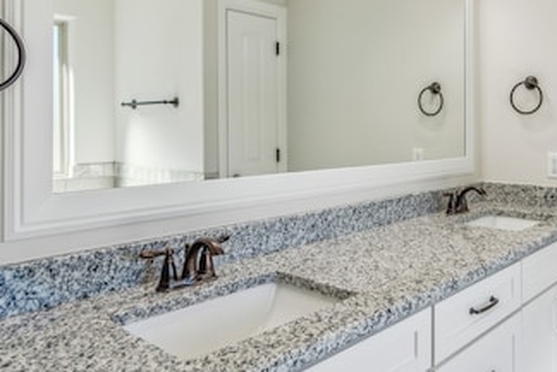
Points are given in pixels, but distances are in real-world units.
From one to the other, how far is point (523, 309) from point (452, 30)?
1336 millimetres

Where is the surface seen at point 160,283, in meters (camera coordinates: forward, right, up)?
(1.28, -0.26, -0.22)

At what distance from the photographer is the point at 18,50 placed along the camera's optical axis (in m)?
1.11

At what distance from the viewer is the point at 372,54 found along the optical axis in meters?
1.92

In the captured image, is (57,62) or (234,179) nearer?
(57,62)

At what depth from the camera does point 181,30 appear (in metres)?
1.40

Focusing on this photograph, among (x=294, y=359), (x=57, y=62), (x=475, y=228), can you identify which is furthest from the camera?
(x=475, y=228)

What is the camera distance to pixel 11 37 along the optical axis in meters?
1.11

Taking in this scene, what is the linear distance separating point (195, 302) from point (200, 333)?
8 cm

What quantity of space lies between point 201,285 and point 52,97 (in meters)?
0.54

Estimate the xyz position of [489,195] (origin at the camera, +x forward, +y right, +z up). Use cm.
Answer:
(233, 105, -5)

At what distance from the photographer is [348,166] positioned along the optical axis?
6.00ft

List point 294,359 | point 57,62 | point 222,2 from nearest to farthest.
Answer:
point 294,359 → point 57,62 → point 222,2

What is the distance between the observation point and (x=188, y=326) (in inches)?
49.6

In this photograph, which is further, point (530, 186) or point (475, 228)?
point (530, 186)

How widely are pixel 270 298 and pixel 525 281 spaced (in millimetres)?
846

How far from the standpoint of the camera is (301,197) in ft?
5.48

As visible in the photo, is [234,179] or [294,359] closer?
[294,359]

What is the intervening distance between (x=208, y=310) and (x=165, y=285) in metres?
0.12

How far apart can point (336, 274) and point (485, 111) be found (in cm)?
149

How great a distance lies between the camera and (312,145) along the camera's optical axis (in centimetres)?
171

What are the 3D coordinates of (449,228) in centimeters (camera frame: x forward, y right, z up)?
(183, 65, -16)

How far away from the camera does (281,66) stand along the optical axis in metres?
1.63
